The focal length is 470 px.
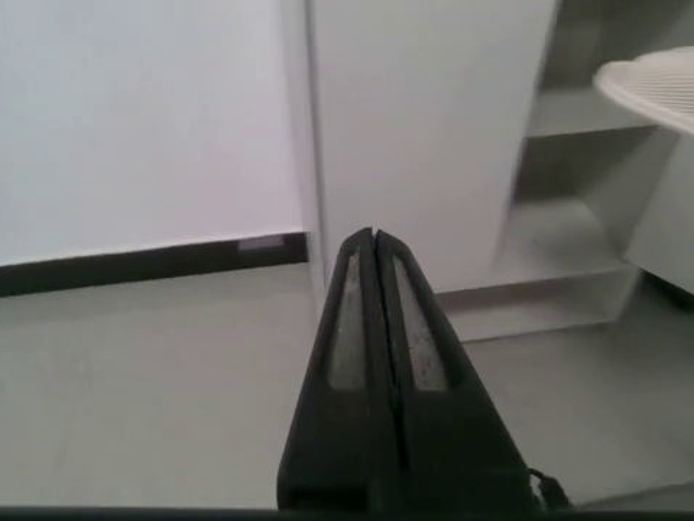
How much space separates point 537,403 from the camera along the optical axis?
0.619 m

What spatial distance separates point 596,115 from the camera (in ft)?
1.762

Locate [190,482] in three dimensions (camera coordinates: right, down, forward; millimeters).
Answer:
(-183, 258, 536)

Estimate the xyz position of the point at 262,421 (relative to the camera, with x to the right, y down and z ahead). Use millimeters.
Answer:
(-108, 204, 590)

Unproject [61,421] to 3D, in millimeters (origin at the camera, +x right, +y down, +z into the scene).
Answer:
(-369, 208, 589)

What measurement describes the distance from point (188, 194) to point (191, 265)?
121 mm

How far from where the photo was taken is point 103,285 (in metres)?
0.739

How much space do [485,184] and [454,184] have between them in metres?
0.035

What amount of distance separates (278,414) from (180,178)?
354 millimetres

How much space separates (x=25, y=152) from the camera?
606mm

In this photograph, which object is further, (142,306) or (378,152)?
(142,306)

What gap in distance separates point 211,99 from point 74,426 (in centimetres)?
45.7

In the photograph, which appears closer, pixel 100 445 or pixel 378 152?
pixel 378 152

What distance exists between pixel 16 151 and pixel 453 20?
1.862 feet

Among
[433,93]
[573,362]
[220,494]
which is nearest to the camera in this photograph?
[433,93]

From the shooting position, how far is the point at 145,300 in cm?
72.6

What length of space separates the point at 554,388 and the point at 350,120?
1.504 feet

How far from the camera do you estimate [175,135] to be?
0.628 meters

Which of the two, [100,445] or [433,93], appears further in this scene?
[100,445]

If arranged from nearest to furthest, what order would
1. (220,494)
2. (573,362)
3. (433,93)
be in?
1. (433,93)
2. (220,494)
3. (573,362)

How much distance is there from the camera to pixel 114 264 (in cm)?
71.8

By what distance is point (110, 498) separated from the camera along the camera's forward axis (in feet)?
1.722

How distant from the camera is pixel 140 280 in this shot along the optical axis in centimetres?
74.1
